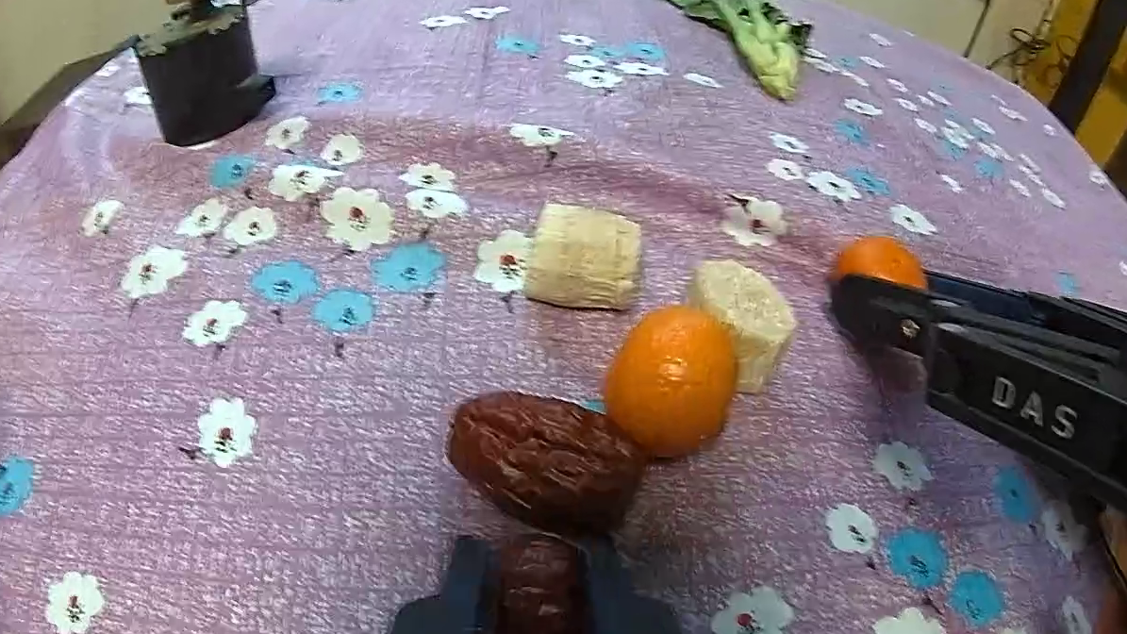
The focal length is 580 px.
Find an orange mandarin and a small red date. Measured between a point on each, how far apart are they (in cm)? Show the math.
Orange mandarin: at (670, 379), depth ≈ 12.6 cm
Small red date: at (537, 605), depth ≈ 10.7 cm
Gap across the image ≈ 5.3 cm
Depth gap = 12.6 - 10.7 = 1.9 cm
Straight-line distance = sqrt(gap across the image^2 + depth gap^2) = sqrt(5.3^2 + 1.9^2) = 5.6 cm
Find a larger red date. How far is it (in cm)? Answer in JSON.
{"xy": [546, 459], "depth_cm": 12.3}
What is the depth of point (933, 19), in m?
0.86
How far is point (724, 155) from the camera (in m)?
0.23
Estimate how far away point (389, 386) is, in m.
0.15
